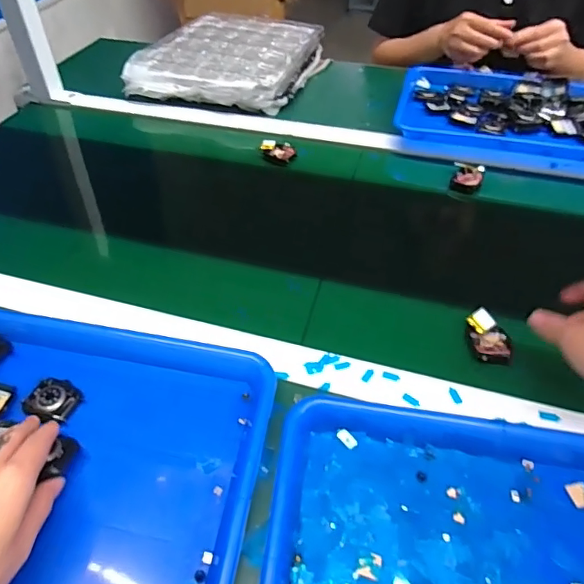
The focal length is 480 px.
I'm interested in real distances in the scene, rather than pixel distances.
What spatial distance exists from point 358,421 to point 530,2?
847 mm

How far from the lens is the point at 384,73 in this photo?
987 millimetres

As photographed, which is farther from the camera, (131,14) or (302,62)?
(131,14)

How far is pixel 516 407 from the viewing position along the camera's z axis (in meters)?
0.454

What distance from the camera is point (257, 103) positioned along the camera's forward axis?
77.3 centimetres

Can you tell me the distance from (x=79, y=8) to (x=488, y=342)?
6.523 feet

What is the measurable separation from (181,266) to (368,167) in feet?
1.966

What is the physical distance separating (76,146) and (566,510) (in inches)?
35.81

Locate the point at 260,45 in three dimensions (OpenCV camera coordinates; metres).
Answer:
(-0.057, -0.444, 0.839)

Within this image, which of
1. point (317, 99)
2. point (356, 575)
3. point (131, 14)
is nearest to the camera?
point (356, 575)

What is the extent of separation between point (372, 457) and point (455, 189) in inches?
16.11

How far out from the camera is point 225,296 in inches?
47.24

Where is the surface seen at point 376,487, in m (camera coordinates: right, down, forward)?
(0.063, 0.147, 0.382)

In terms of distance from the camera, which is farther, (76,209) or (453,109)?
(76,209)

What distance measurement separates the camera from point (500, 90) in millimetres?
806

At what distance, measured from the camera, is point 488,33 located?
79.2 centimetres

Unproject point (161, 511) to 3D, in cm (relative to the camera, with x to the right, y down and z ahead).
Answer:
(-9.9, 16.4, 37.0)

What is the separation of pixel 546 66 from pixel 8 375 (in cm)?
89.9

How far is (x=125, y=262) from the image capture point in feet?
3.510

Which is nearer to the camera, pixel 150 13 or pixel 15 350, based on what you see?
pixel 15 350

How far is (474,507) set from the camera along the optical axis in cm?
37.6

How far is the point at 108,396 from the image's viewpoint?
429 mm

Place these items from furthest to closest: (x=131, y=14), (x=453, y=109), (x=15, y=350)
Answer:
(x=131, y=14)
(x=453, y=109)
(x=15, y=350)
